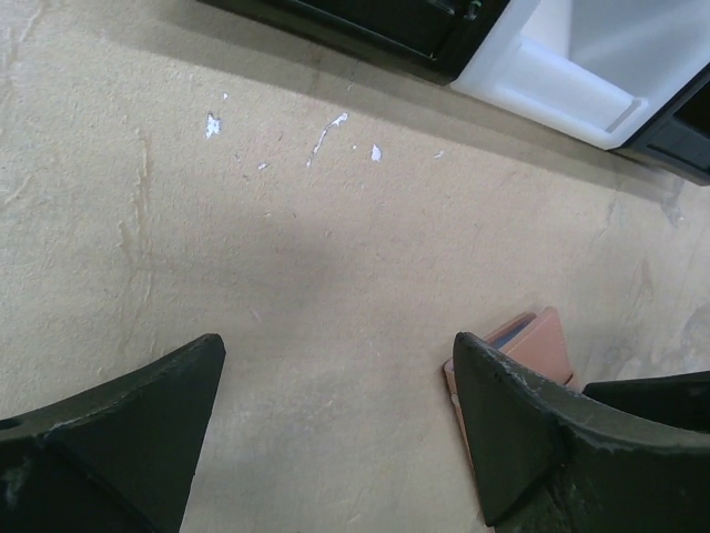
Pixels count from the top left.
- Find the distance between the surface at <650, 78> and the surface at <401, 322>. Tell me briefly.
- I get 17.7 centimeters.
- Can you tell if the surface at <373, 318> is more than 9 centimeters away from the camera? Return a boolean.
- true
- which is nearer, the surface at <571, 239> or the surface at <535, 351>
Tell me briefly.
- The closer one is the surface at <535, 351>.
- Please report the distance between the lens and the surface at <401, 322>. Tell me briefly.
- 20.5 centimeters or so.
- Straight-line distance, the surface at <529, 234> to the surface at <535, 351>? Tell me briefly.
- That's roughly 6.7 centimeters.
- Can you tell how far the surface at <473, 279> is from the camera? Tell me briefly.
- Around 22.8 centimeters.
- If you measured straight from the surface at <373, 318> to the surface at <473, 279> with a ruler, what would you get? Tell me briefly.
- I get 6.4 centimeters.
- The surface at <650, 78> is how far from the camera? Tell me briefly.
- Around 21.6 centimeters.
